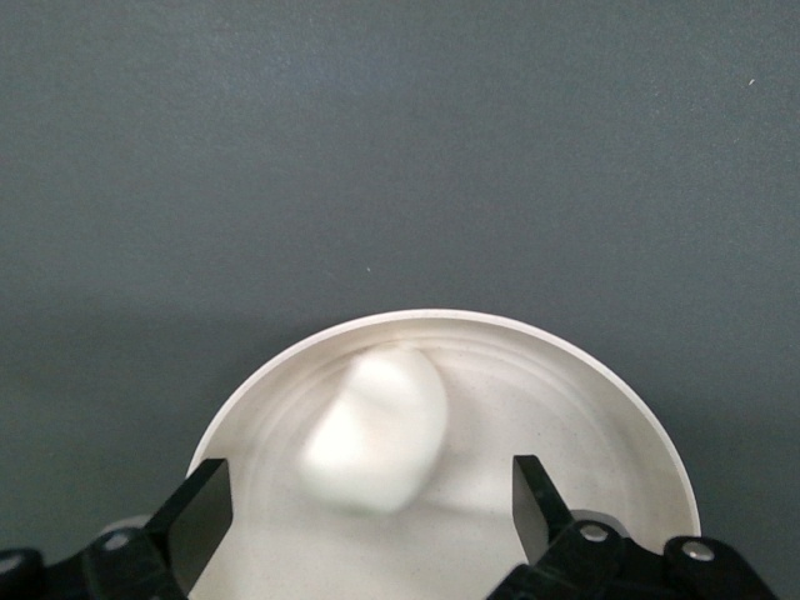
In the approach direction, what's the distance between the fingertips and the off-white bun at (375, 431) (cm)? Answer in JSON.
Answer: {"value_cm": 2.7}
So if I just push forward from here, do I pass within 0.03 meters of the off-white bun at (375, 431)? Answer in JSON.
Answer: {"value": true}
